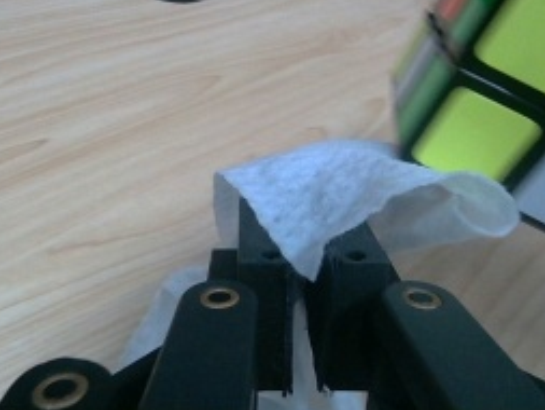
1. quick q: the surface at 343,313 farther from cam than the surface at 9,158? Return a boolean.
False
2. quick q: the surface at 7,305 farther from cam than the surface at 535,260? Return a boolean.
False
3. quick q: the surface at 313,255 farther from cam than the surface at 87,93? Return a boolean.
False
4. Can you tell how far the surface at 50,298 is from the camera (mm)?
~153 mm
